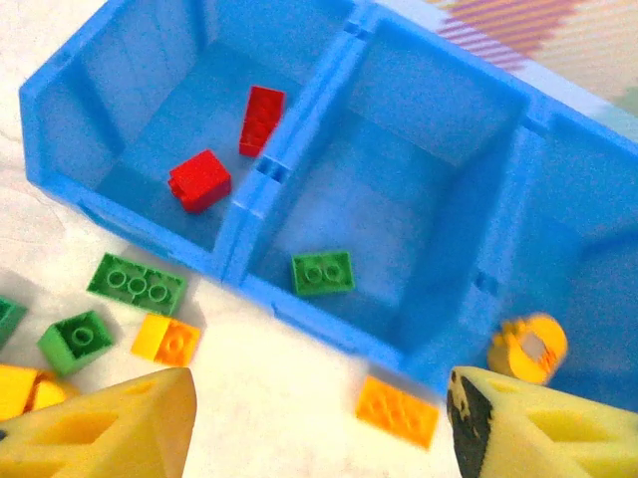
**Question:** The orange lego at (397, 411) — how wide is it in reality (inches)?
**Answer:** Around 1.3 in

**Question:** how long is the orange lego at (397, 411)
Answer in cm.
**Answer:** Around 6.5 cm

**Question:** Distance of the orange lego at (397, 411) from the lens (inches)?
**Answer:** Around 11.9 in

